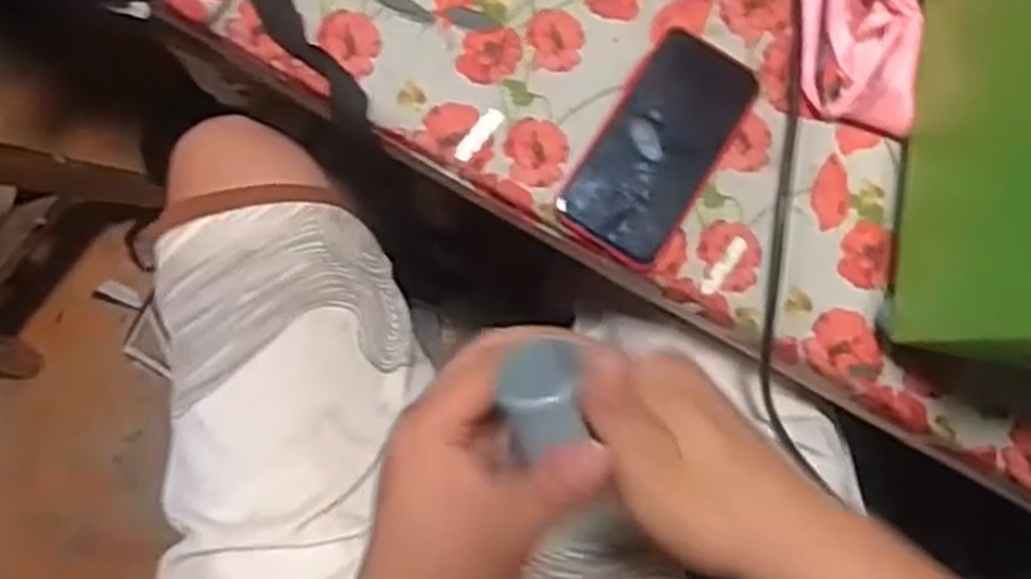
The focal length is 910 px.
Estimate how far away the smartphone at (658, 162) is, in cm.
56.5
